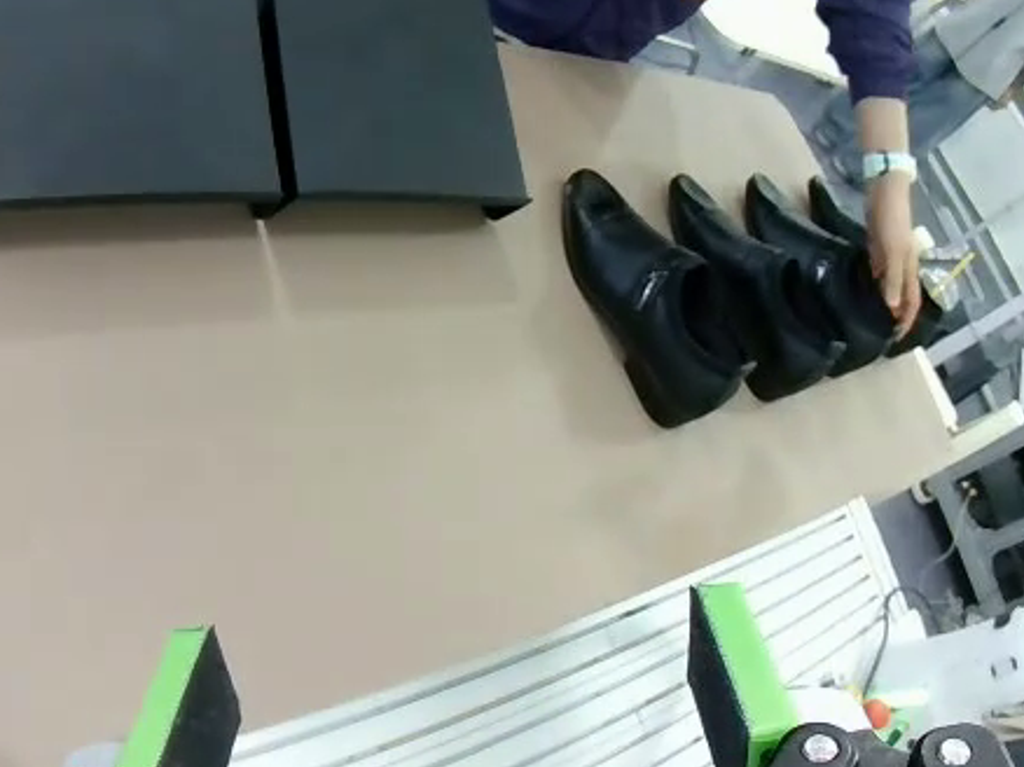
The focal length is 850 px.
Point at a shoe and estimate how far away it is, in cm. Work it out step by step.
Location: (658, 295)
Opposite edges: (599, 316), (701, 260)
Apparent size = sqrt((701 - 599)**2 + (316 - 260)**2) = 116 px
Actual size ~ 10.5 cm
Depth = focal length * actual size / apparent size = 850 * 10.5 / 116 = 76.9 cm
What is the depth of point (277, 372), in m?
0.593
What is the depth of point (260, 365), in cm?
58.8
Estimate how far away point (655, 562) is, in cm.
68.8
